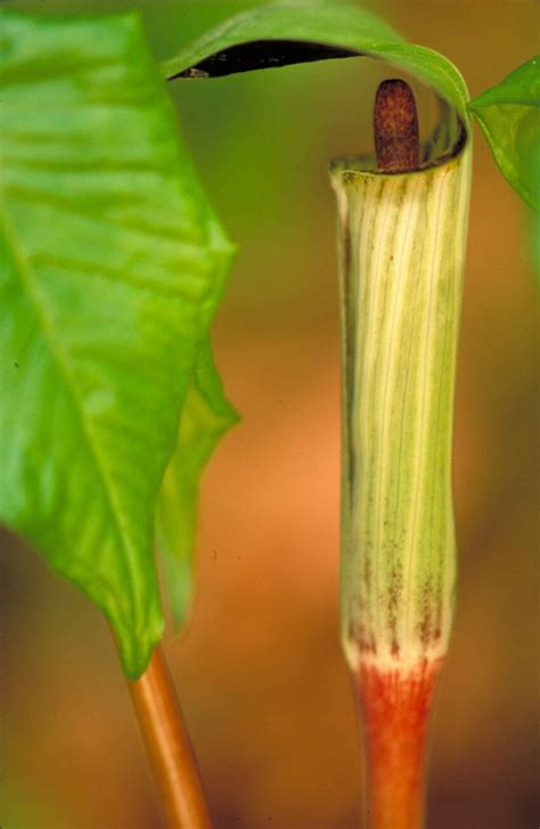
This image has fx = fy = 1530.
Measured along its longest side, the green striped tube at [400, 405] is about 6 centimetres.
